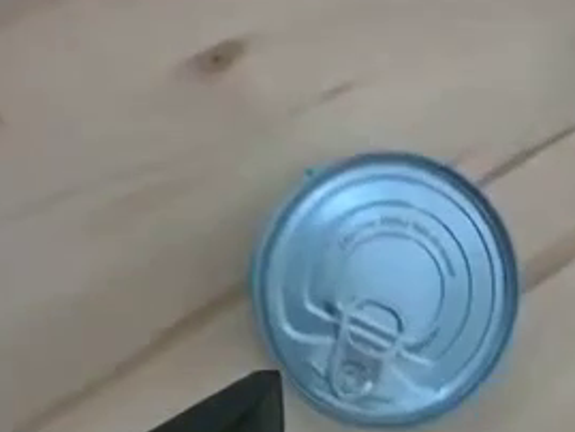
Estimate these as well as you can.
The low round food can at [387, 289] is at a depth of 21.3 cm.
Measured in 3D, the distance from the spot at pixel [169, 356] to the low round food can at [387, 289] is 7.5 cm.
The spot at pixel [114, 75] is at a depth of 23.5 cm.
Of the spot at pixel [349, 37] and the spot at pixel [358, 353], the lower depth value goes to the spot at pixel [358, 353].
